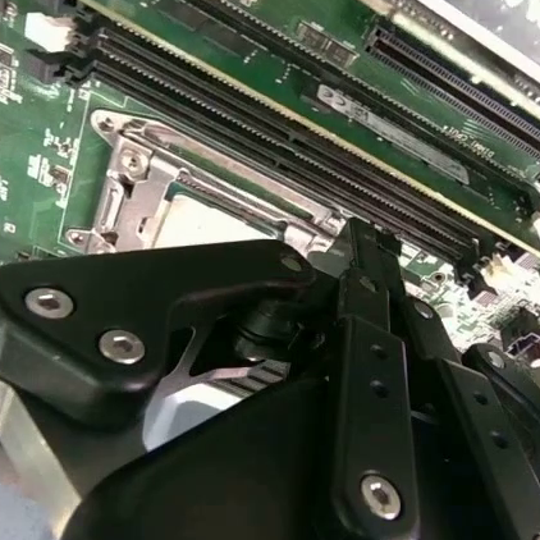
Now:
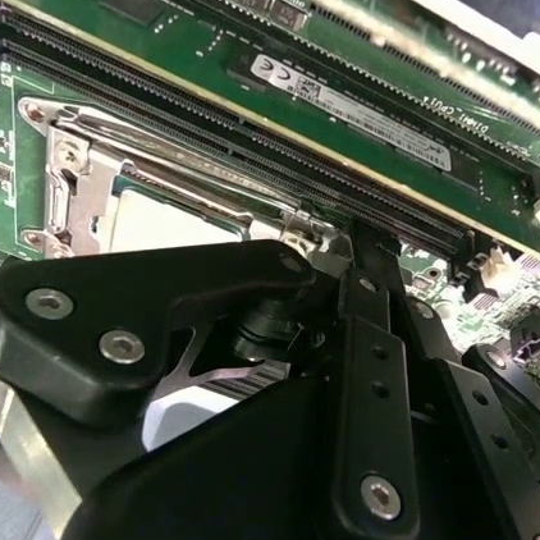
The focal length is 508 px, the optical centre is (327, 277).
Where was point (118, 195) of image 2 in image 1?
[170, 199]
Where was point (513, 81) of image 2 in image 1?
out of view
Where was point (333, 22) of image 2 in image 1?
[380, 61]
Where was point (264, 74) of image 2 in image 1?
[327, 100]
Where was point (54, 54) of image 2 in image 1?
[136, 75]
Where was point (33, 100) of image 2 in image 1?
[105, 112]
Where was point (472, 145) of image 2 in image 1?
[482, 166]
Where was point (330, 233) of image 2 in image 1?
hidden
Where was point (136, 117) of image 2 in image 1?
[198, 131]
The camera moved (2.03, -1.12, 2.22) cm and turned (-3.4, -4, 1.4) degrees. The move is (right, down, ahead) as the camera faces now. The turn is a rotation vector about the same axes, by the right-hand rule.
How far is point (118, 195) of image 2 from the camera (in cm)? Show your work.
In image 1: (170, 199)
Lens distortion: small
With the camera's turn undone = (170, 199) rotated by (3.4, 4, -1.4) degrees = (204, 173)
Shift in x = 204 - 118 = 86 px
Pixels from centre = 204 - 327 = -123 px
Depth = (focal length × move right - pixels from centre × move ahead) / shift = (508 × 2.03 - (-123) × 2.22) / 86 = (1031.24 - (-273.06)) / 86 = 1304.3 / 86 = 15.2 cm
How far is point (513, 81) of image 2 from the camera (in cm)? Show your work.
In image 1: out of view, so can't triangulate
Depth by eye ≈ 4.7 cm
